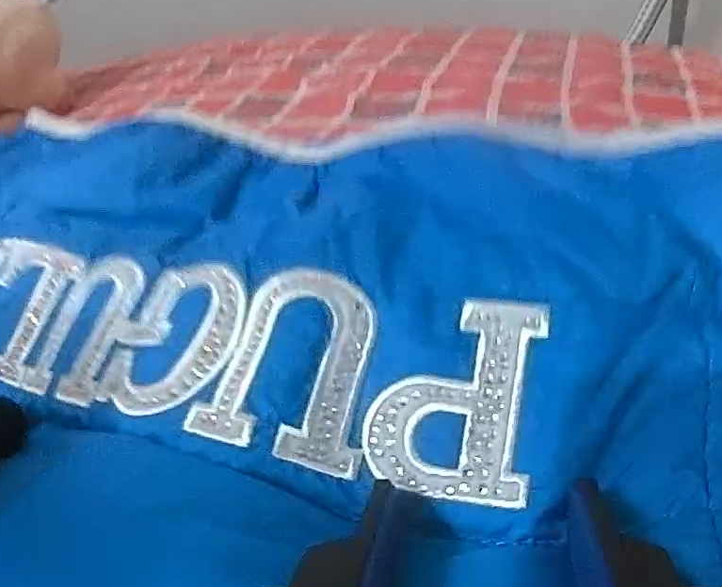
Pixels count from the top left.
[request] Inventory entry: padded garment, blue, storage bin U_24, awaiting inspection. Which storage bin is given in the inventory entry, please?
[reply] Storage bin U_24.
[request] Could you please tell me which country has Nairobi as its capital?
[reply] Kenya.
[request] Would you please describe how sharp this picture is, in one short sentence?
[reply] The picture is rather soft and slightly blurry, with little fine detail.
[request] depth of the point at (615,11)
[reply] About 74.1 centimeters
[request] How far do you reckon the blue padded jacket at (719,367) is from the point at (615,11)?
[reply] About 81.5 centimeters
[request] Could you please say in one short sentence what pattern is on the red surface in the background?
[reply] It has a checked pattern with pale lines crossing the red.
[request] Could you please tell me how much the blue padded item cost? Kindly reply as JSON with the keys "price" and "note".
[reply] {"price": null, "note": "Sorry, the price can't be told from the photo."}
